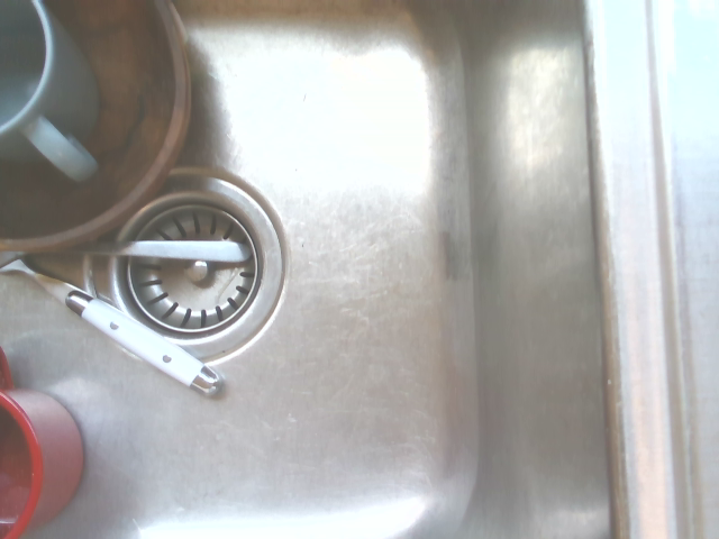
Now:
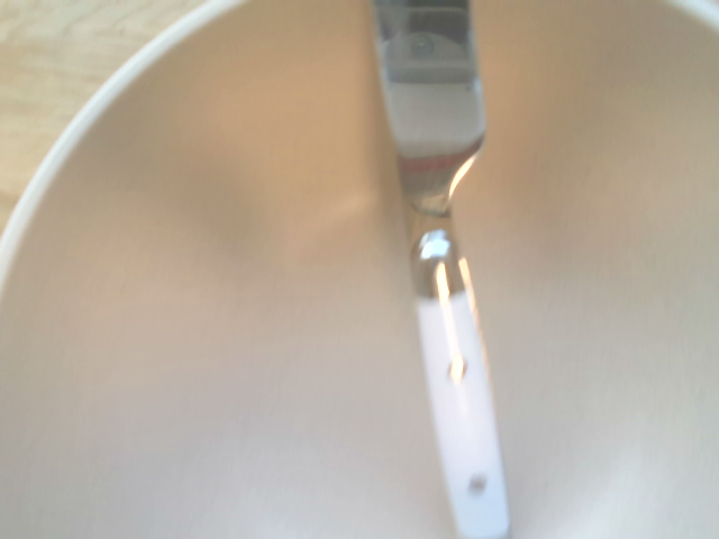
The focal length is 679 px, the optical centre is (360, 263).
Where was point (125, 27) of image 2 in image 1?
out of view
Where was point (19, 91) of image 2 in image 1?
out of view
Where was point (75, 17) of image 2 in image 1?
out of view
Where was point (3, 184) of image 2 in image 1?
out of view
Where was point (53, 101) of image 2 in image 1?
out of view
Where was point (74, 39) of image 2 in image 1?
out of view
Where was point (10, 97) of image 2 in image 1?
out of view
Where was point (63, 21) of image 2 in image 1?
out of view
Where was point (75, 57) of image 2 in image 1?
out of view
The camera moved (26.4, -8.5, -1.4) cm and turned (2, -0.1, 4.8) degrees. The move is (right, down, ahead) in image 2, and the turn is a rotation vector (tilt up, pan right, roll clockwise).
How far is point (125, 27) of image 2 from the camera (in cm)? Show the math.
In image 1: out of view, so can't triangulate
Estimated depth ≈ 23.0 cm
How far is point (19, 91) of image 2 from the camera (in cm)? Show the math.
In image 1: out of view, so can't triangulate
Estimated depth ≈ 22.9 cm
